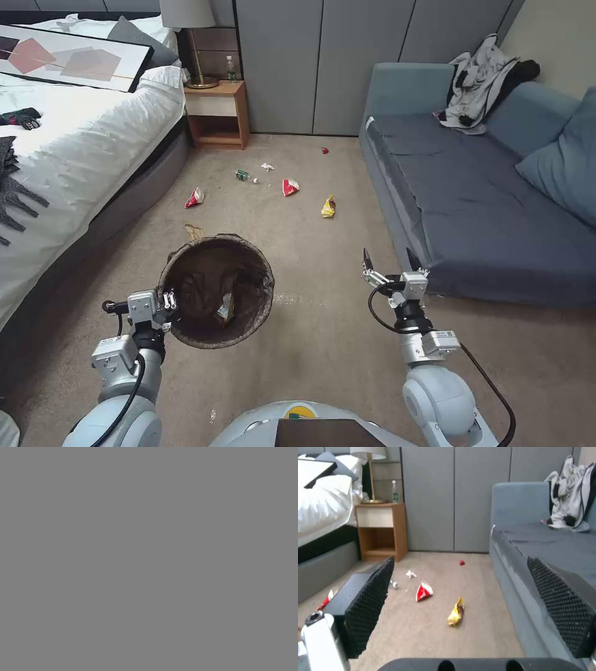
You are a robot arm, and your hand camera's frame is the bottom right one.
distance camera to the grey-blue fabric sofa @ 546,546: 76 centimeters.
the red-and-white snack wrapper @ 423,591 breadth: 10 centimeters.
